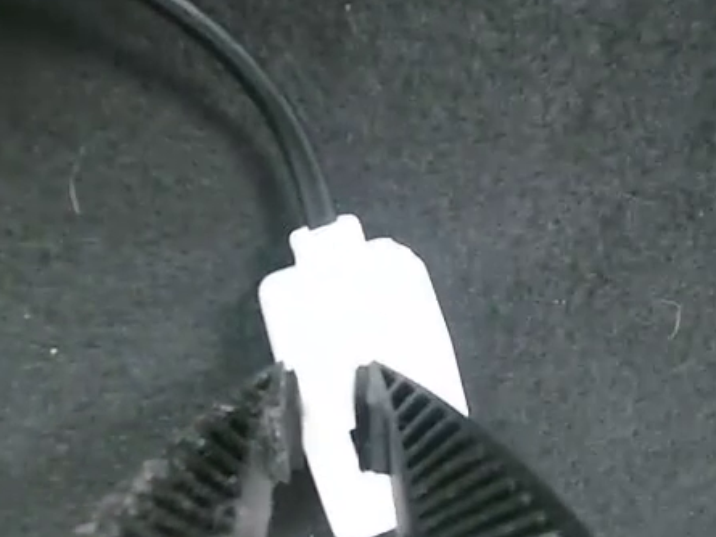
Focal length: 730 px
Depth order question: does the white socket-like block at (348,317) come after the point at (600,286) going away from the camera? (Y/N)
N.
